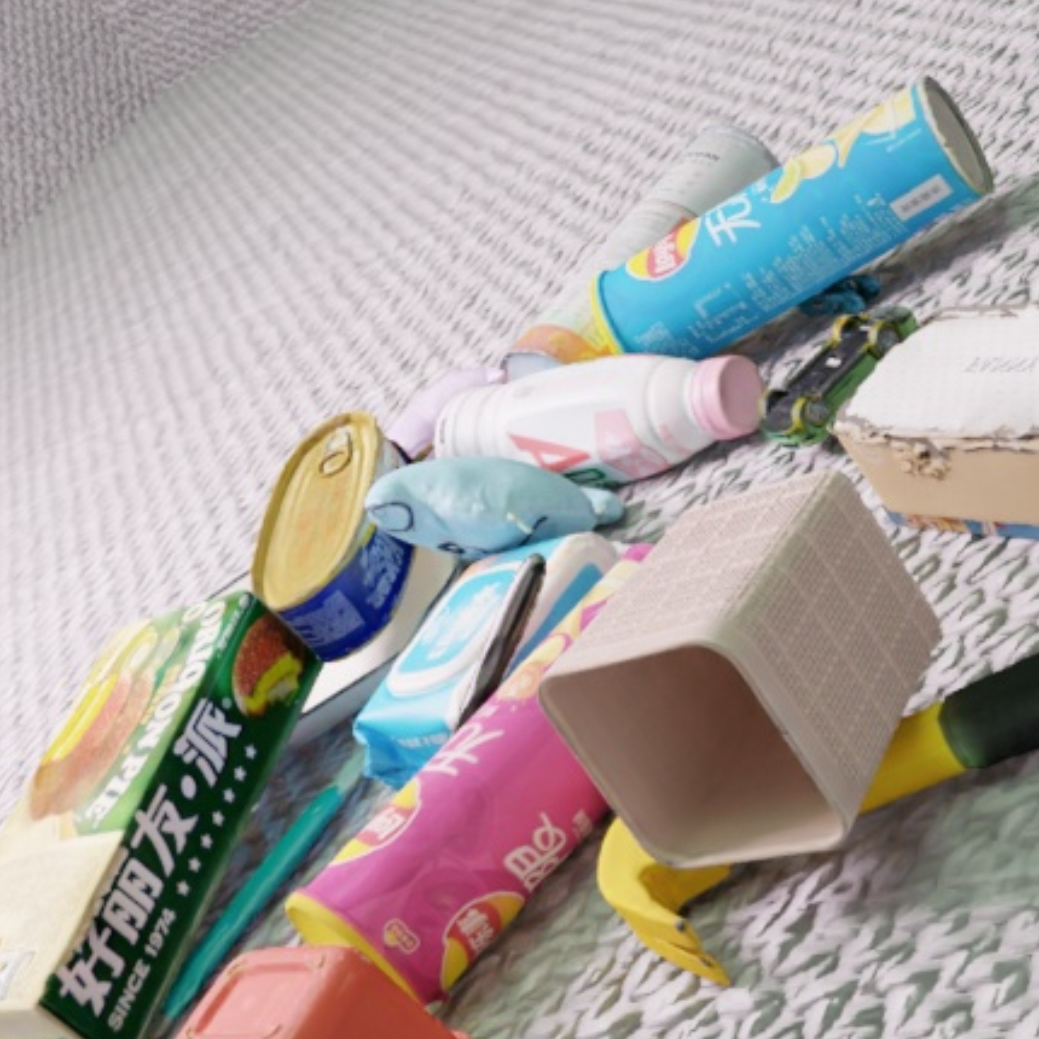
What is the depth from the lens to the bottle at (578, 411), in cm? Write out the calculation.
Edge pixels: (436, 418), (761, 418)
Actual size across the line of sight ≈ 17.1 cm
Size in pixels = 761 − 436 = 325 px
Focal length ≈ 2220 px
Depth = focal length × actual size ÷ size in pixels = 2220 × 17.1 ÷ 325 = 116.8 cm
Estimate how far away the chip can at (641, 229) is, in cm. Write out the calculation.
Edge pixels: (749, 133), (515, 378)
Actual size across the line of sight ≈ 19.8 cm
Size in pixels = √((749 − 515)² + (378 − 133)²) = 339 px
Depth = focal length × actual size ÷ size in pixels = 2220 × 19.8 ÷ 339 = 129.7 cm
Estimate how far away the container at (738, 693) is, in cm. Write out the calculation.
Edge pixels: (604, 800), (916, 582)
Actual size across the line of sight ≈ 13.2 cm
Size in pixels = √((916 − 604)² + (800 − 582)²) = 381 px
Depth = focal length × actual size ÷ size in pixels = 2220 × 13.2 ÷ 381 = 76.9 cm
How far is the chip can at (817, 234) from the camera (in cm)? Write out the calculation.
Edge pixels: (606, 343), (969, 125)
Actual size across the line of sight ≈ 22.2 cm
Size in pixels = √((969 − 606)² + (343 − 125)²) = 423 px
Depth = focal length × actual size ÷ size in pixels = 2220 × 22.2 ÷ 423 = 116.5 cm
